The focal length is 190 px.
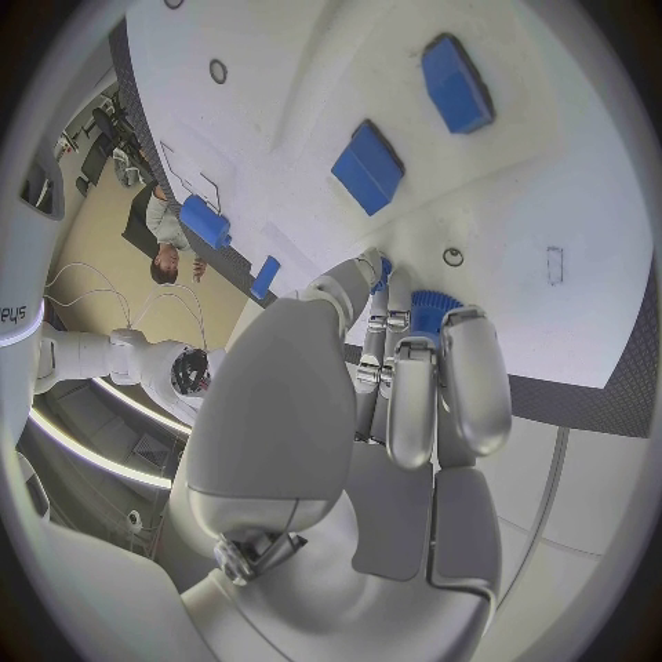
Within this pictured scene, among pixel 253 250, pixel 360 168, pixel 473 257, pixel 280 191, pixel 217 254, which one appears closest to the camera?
pixel 360 168

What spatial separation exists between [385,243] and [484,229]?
0.056 m

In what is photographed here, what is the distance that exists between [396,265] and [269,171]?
0.310 feet

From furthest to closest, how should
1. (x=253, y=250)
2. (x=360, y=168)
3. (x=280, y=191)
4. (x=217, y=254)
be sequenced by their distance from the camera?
(x=217, y=254)
(x=253, y=250)
(x=280, y=191)
(x=360, y=168)

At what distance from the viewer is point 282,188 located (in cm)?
10.6

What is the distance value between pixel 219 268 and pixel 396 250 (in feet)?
1.840

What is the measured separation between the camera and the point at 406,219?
83mm

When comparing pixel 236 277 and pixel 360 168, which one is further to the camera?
pixel 236 277

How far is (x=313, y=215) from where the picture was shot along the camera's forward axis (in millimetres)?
114

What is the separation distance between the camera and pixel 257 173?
10.4 cm

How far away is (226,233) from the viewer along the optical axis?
20.7 centimetres

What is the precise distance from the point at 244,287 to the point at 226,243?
1.016 ft

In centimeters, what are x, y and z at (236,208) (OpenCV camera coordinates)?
(-9.8, -9.9, 15.8)

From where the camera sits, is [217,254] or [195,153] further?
[217,254]

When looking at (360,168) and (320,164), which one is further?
(320,164)

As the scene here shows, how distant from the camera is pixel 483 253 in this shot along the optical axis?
0.230 feet

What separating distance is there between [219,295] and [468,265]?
1.823m

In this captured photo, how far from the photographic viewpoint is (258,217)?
151 millimetres

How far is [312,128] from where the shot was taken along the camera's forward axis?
64 mm

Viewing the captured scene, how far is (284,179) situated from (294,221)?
1.28 inches

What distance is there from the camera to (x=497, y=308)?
0.088m

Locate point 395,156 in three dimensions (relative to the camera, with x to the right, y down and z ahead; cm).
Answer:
(2.3, -5.3, 5.6)

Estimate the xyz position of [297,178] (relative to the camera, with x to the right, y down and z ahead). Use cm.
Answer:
(-2.1, -7.1, 9.3)
